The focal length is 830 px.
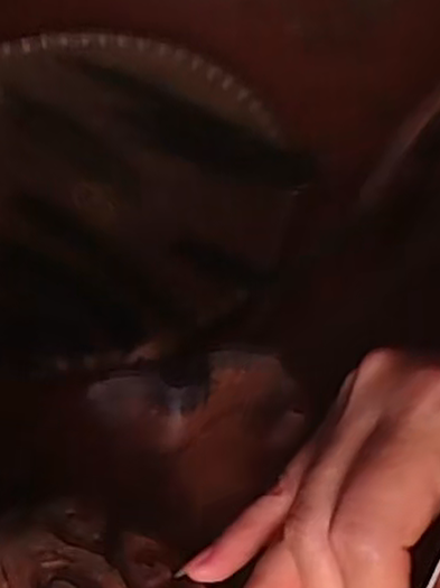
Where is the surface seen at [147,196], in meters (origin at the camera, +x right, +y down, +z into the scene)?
(-0.058, -0.074, 0.662)

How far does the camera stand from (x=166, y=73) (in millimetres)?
746

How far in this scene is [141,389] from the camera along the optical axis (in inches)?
12.07

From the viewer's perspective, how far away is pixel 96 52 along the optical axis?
750 mm

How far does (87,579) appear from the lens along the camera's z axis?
23.5cm

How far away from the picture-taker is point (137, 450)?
0.293 meters

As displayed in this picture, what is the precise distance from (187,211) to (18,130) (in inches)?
6.85

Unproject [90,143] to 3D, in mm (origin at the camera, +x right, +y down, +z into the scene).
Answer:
(-107, -120, 694)

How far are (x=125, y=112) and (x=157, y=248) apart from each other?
0.475 feet

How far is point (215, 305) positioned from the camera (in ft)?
1.912

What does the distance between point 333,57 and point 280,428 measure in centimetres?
63.4

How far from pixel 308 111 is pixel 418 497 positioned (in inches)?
27.62

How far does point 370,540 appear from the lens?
0.195 metres

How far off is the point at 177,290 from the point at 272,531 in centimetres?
37.6

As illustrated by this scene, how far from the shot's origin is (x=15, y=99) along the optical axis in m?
0.733

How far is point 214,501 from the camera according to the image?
0.901 ft

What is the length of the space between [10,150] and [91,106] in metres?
0.080

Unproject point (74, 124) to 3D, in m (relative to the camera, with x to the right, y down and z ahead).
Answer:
(-0.122, -0.139, 0.710)
